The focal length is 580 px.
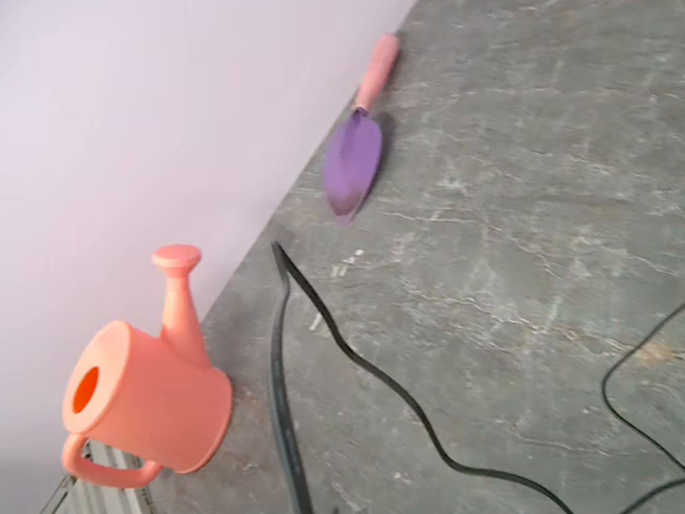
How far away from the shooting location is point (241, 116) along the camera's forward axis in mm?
644

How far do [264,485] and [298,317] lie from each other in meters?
0.14

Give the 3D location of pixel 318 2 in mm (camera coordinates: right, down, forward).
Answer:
(-29, -273, 649)

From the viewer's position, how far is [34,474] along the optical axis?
0.65 meters

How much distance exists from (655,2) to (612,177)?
14.4cm

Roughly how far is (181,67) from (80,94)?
0.345 ft

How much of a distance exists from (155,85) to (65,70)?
0.09 m

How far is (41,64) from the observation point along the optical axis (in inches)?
20.67

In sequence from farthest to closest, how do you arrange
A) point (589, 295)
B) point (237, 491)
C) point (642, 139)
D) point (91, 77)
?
point (91, 77), point (237, 491), point (642, 139), point (589, 295)

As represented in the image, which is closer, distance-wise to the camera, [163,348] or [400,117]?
[163,348]

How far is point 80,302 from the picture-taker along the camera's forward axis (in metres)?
0.62

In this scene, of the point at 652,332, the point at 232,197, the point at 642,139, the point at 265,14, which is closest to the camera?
the point at 652,332

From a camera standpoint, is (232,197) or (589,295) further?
(232,197)

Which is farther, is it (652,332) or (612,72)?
(612,72)

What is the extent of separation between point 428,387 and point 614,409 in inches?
4.79

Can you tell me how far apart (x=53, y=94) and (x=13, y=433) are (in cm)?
34.8

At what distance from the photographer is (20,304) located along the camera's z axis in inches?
22.97

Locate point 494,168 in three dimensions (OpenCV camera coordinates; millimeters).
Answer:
(119, -66, 467)

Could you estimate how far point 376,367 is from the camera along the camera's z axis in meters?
0.46

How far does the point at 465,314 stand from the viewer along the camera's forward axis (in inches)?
16.64

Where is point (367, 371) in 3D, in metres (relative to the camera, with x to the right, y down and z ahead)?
(0.018, 0.081, 0.457)

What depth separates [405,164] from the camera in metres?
0.54

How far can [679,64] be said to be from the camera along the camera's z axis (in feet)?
1.32
